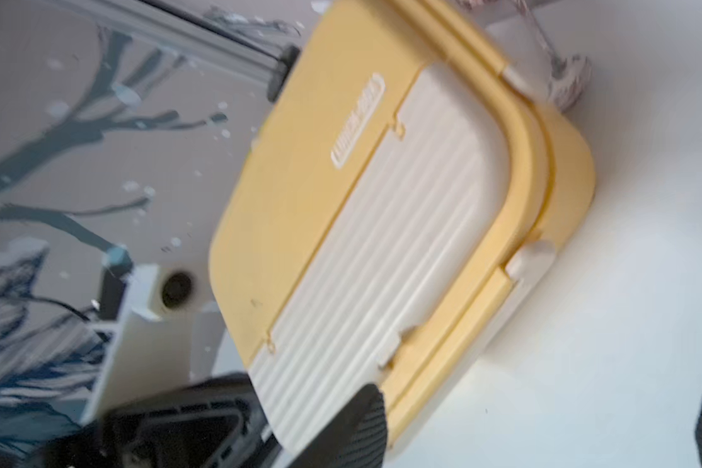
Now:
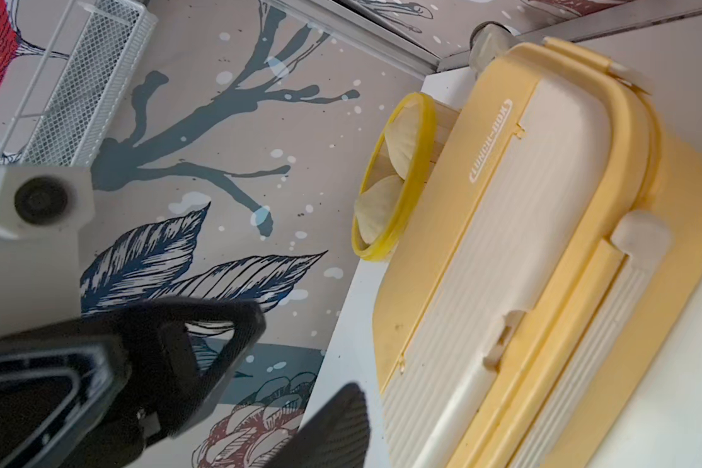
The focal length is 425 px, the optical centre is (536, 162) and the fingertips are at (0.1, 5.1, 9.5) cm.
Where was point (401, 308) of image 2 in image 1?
[256, 284]
